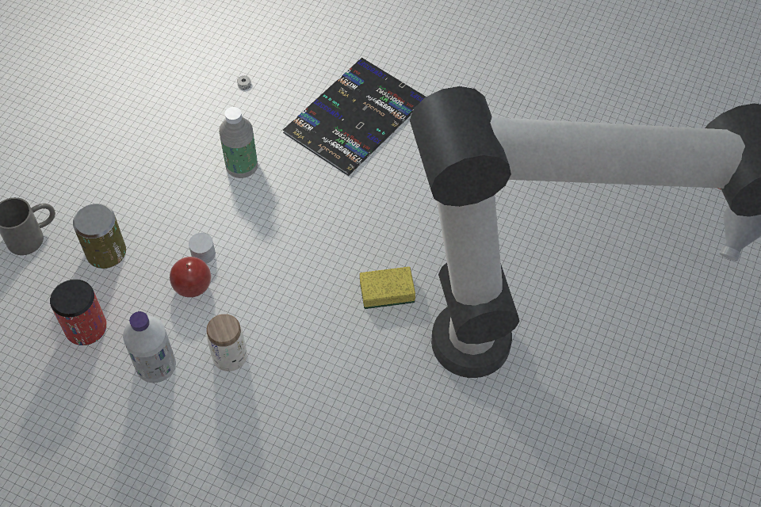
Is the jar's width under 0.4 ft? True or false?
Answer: True
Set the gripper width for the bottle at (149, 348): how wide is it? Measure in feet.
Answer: Around 0.2 ft across.
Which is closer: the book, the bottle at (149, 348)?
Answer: The bottle, it seems.
